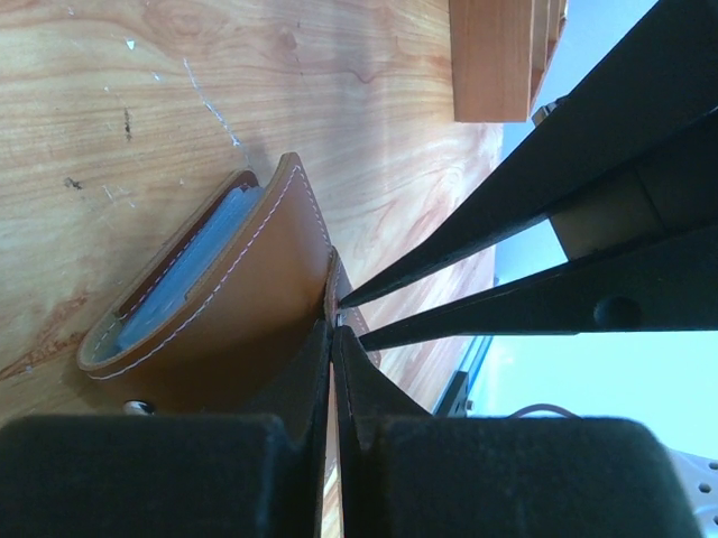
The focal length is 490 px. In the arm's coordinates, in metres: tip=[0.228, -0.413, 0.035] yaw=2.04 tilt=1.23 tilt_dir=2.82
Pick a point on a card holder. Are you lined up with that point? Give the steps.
Card holder: pixel (194, 359)
Going straight down, the gripper lands at: (261, 322)
Offset right in the image ≈ -0.052 m
Offset up in the image ≈ 0.005 m (as if seen from straight overhead; perspective puts the point's pixel below the landing spot)
Image right, in the arm's axes = (cos(yaw), sin(yaw)) = (cos(2.04), sin(2.04)) = (-0.452, 0.892)
Image up, in the arm's axes = (-sin(yaw), cos(yaw)) = (-0.892, -0.452)
Move = offset right * image right + offset up * image up = -0.052 * (-0.452, 0.892) + 0.005 * (-0.892, -0.452) = (0.019, -0.049) m
New position = tip + move = (0.228, -0.413) + (0.019, -0.049) = (0.247, -0.462) m
Length of the move = sqrt(0.019^2 + (-0.049)^2) = 0.053 m
Lined up (within 0.02 m)? 0.053 >= 0.02, so no
